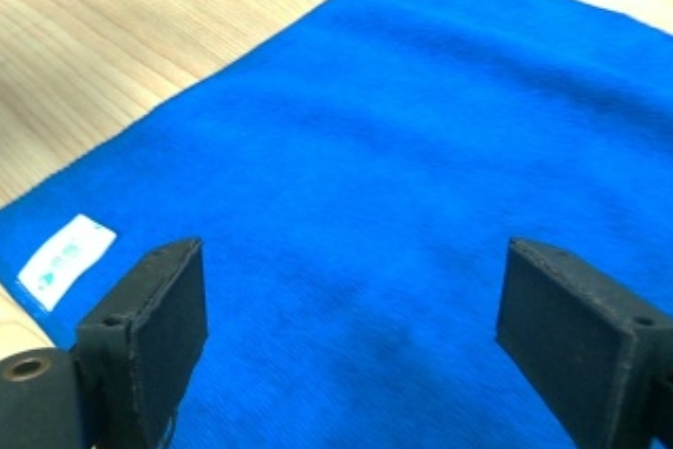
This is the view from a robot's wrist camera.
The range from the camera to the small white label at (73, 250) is 18 centimeters.
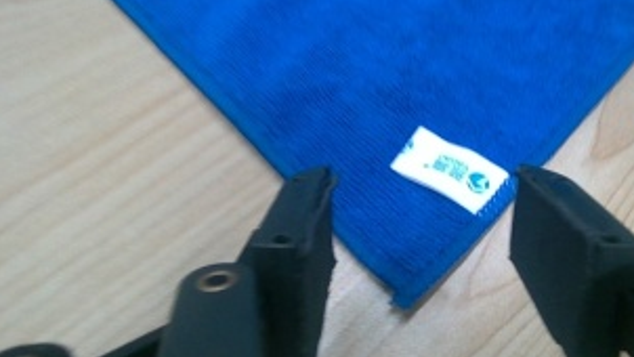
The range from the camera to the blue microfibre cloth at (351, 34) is 19 centimeters.
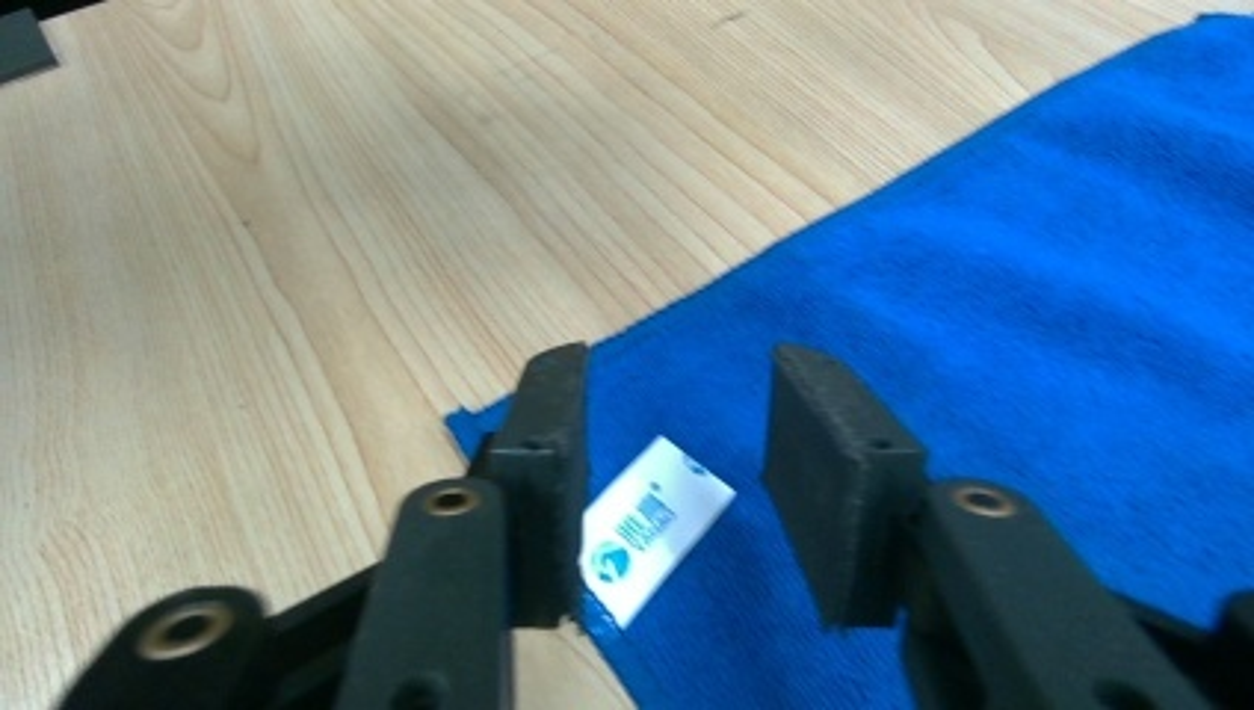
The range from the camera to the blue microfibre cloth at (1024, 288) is 16 centimeters.
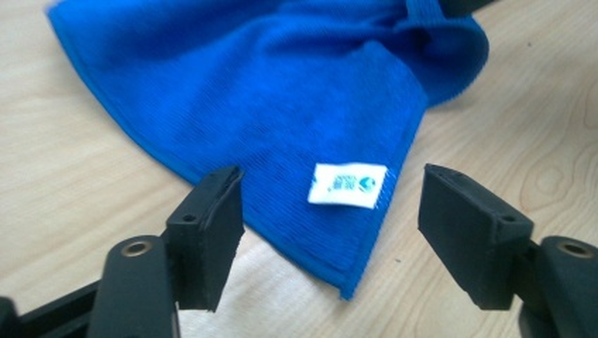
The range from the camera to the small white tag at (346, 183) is 14 centimeters.
